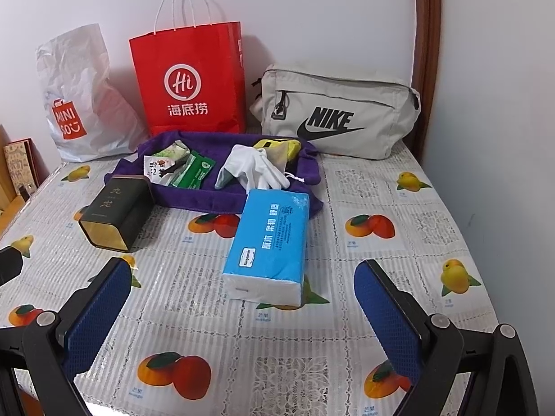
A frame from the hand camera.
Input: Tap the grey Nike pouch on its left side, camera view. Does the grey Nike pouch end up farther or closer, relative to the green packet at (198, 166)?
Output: farther
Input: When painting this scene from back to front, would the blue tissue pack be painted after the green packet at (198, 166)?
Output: yes
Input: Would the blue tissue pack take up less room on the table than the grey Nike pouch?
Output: yes
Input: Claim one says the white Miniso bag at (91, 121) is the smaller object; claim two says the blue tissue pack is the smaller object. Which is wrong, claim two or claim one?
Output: claim one
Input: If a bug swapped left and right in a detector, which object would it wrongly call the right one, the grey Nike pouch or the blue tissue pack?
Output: the blue tissue pack
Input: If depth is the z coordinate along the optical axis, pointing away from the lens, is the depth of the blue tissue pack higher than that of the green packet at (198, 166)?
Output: no
